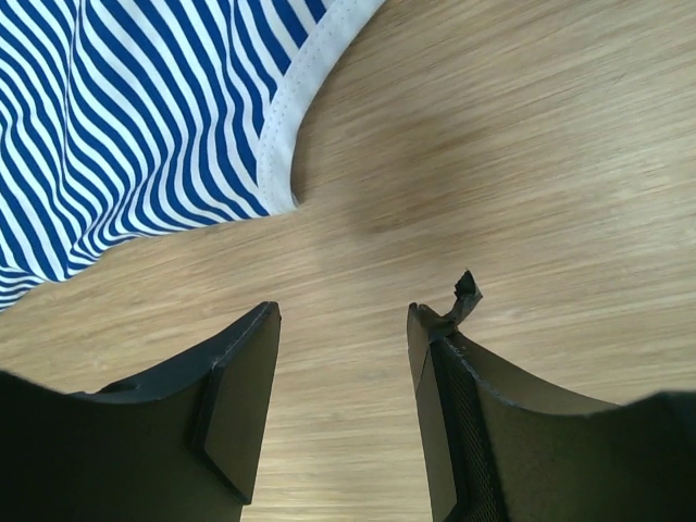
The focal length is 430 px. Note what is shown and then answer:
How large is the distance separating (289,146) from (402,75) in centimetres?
4.7

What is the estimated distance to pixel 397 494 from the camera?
0.231 m

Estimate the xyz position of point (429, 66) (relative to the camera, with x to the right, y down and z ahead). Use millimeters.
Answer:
(27, -67, 146)

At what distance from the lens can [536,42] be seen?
13.4 centimetres

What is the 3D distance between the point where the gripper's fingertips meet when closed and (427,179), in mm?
59

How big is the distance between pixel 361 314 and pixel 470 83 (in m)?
0.104

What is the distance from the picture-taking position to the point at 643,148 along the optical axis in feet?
0.448

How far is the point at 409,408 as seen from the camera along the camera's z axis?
0.206m

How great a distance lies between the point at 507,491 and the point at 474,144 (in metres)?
0.118

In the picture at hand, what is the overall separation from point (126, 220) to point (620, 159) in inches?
7.66

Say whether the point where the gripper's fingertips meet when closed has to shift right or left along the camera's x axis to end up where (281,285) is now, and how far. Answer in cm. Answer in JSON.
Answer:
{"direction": "left", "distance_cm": 2.9}

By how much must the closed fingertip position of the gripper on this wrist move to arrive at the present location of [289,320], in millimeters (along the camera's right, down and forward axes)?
(-26, 11, 57)

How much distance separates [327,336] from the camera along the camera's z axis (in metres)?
0.203

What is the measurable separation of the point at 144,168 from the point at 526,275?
171mm

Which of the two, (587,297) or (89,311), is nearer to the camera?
(587,297)

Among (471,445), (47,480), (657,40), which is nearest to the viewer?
(47,480)

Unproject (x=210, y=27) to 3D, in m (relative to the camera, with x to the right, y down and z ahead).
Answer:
(-0.052, -0.087, 0.158)

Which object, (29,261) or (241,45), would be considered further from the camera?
(29,261)

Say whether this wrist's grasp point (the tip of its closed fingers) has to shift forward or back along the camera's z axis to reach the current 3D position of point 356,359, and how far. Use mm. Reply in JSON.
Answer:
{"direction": "forward", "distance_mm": 54}

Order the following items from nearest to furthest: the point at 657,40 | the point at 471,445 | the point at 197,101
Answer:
the point at 471,445 < the point at 657,40 < the point at 197,101

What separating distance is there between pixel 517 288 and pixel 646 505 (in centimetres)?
13.7

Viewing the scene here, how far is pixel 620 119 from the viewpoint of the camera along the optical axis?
0.444ft

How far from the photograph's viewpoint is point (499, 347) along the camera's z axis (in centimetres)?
17.9

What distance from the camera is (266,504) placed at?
26.9cm

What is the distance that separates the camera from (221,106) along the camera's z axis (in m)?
0.167

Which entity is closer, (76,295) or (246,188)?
(246,188)

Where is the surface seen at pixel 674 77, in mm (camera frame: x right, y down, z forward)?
(98, -55, 127)
